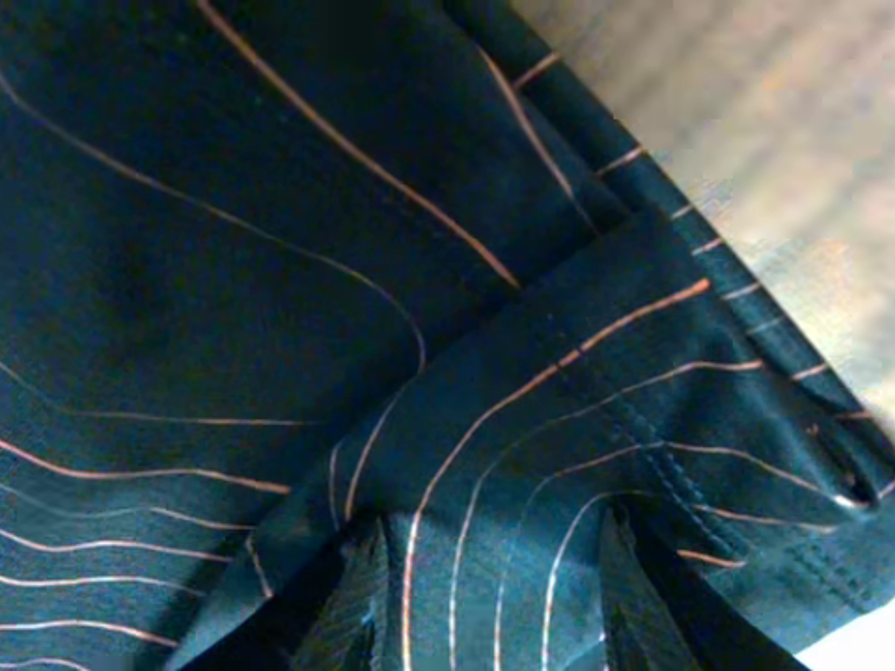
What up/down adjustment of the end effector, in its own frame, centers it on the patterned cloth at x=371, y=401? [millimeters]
23 millimeters up.

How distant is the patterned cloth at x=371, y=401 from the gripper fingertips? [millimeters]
30 millimeters.

